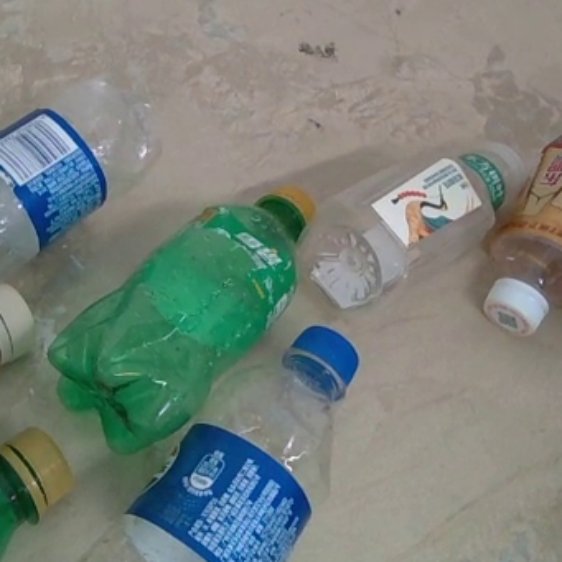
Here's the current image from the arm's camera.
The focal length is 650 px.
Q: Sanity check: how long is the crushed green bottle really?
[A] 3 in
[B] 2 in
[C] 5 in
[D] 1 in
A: C
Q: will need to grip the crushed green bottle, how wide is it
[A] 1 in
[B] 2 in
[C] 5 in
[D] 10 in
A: B
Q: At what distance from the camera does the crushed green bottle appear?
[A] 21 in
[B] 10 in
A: B
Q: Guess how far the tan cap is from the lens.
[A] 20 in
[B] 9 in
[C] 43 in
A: B
